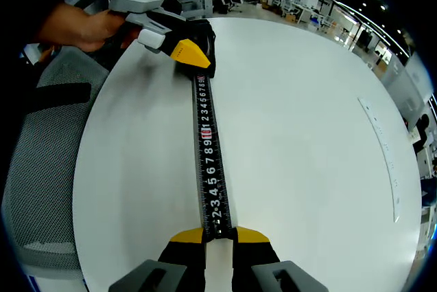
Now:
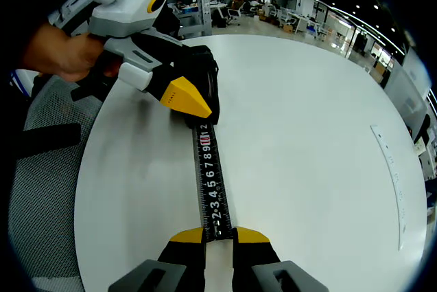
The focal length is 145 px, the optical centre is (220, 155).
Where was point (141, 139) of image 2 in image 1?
[146, 90]
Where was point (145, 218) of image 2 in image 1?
[143, 148]
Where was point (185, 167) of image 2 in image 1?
[183, 105]
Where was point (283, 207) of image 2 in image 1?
[269, 137]
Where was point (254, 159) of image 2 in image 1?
[243, 100]
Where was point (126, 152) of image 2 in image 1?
[132, 101]
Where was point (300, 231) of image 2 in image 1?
[287, 162]
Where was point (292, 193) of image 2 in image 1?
[277, 128]
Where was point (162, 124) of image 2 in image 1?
[166, 79]
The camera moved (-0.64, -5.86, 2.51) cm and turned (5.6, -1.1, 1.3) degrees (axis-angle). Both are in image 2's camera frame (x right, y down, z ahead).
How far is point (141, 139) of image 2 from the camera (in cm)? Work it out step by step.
In image 1: (146, 90)
Lens distortion: too large to triangulate
Depth ≈ 17.9 cm
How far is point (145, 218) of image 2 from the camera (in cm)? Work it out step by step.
In image 1: (143, 148)
Lens distortion: too large to triangulate
Depth ≈ 13.3 cm
